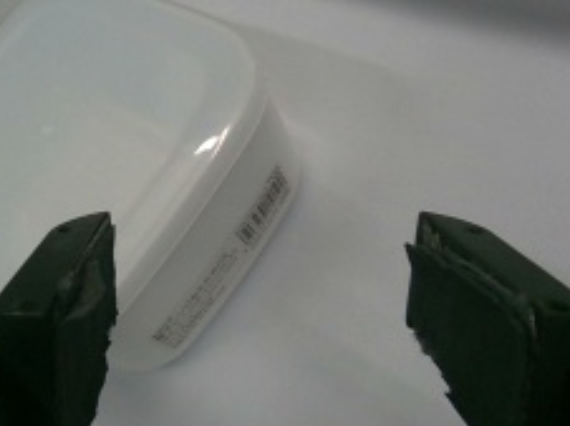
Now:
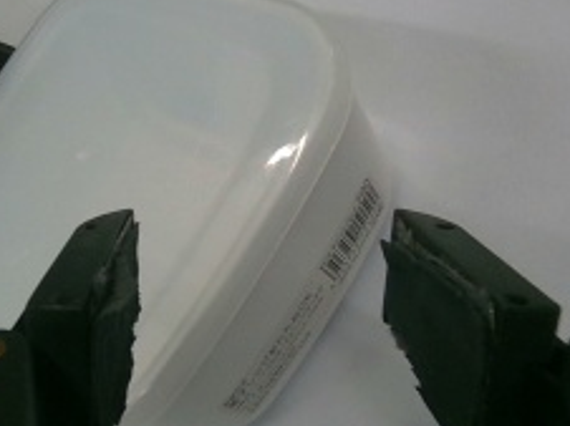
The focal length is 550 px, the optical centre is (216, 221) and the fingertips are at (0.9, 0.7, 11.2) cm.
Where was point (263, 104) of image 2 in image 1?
[196, 102]
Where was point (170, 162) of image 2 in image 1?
[118, 144]
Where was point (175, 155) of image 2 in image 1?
[122, 139]
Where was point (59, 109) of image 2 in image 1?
[26, 92]
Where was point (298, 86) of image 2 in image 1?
[224, 92]
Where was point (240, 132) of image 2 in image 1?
[176, 123]
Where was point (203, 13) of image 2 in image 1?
[152, 24]
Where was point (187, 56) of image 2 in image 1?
[138, 59]
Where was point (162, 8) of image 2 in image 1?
[119, 16]
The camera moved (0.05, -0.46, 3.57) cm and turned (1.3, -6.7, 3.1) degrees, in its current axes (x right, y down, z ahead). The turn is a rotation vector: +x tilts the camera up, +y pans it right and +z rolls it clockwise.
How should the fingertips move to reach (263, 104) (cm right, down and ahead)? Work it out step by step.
Same point in image 1: (196, 102)
Lens distortion: small
Corrected for the turn = (196, 102) rotated by (-1.3, 6.7, -3.1) degrees = (254, 114)
Disparity in y = 114 - 104 = 10 px
Pixels from centre = 114 - 221 = -107 px
Depth = (focal length * move down - pixels from centre * move ahead) / disparity = (550 * (-0.46) - (-107) * 3.57) / 10 = (-253 - (-381.99)) / 10 = 128.99 / 10 = 12.9 cm
Right of the camera = (x - centre x) * depth / focal length = (263 - 216) * 12.9 / 550 = 1.1 cm
Down from the camera = (y - centre y) * depth / focal length = (104 - 221) * 12.9 / 550 = -2.7 cm
Offset = (right, down, depth) - fingertips = (1.1, -2.7, 12.9) - (0.9, 0.7, 11.2) = (0.2, -3.4, 1.7) cm
Between the fingers? no
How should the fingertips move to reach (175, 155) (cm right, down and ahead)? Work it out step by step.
Same point in image 1: (122, 139)
Lens distortion: small
Corrected for the turn = (122, 139) rotated by (-1.3, 6.7, -3.1) degrees = (183, 156)
Disparity in x = 183 - 175 = 8 px, too small to triangulate
Depth by eye ≈ 13.0 cm
Right of the camera = (x - centre x) * depth / focal length = (175 - 216) * 13.0 / 550 = -1.0 cm
Down from the camera = (y - centre y) * depth / focal length = (155 - 221) * 13.0 / 550 = -1.6 cm
Offset = (right, down, depth) - fingertips = (-1.0, -1.6, 13.0) - (0.9, 0.7, 11.2) = (-1.9, -2.3, 1.8) cm
Between the fingers? no
